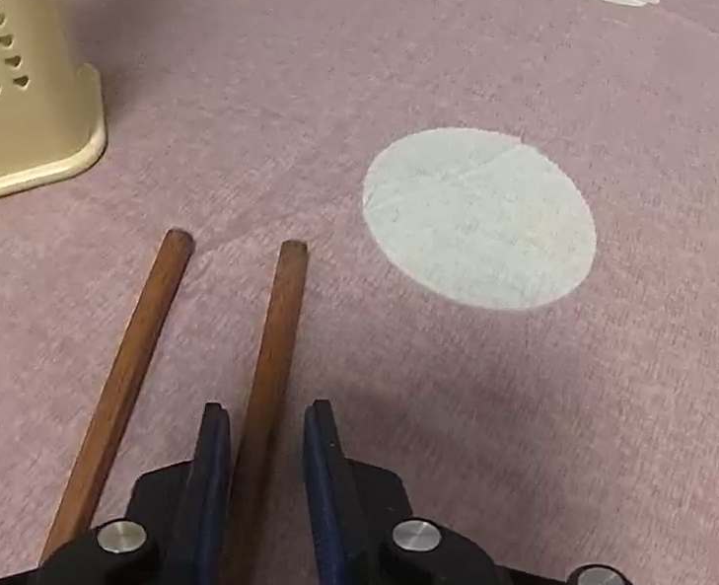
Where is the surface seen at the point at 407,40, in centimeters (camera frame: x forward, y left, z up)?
(22.3, -2.1, 9.8)

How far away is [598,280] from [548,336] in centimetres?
2.6

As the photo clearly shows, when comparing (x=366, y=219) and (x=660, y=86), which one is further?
(x=660, y=86)

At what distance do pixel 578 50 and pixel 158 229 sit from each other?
0.18 m

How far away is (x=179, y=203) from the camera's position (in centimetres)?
16.9

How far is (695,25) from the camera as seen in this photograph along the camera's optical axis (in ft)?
0.84

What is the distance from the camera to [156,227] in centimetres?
16.3

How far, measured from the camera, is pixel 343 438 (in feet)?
0.43

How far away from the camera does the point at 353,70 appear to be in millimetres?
209

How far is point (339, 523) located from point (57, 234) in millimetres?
125

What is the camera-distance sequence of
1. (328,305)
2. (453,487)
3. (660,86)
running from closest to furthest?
(453,487) → (328,305) → (660,86)

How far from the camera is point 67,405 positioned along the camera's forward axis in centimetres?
13.1

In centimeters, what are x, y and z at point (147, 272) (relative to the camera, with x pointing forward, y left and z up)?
(15.5, 5.6, 0.5)

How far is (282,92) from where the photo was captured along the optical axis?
0.656 ft

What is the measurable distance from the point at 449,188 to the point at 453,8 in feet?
0.37

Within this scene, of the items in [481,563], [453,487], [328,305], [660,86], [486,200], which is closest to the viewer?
[481,563]

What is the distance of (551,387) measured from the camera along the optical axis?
0.14 meters

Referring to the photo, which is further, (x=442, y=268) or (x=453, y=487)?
(x=442, y=268)

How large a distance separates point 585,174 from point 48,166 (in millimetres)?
171

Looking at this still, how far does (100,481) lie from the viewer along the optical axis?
0.12m

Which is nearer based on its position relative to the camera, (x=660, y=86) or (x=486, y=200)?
(x=486, y=200)

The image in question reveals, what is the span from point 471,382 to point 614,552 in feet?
0.18

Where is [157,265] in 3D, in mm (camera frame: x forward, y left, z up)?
(151, 52, 7)
